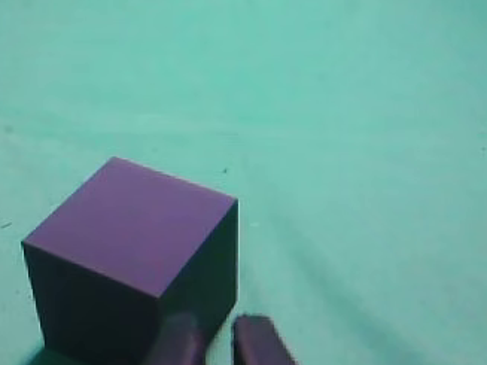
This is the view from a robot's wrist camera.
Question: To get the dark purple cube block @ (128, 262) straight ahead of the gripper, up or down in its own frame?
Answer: down

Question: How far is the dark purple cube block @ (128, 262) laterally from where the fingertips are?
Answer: left 1.0 inches

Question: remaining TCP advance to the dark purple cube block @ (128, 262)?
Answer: 4.1 inches

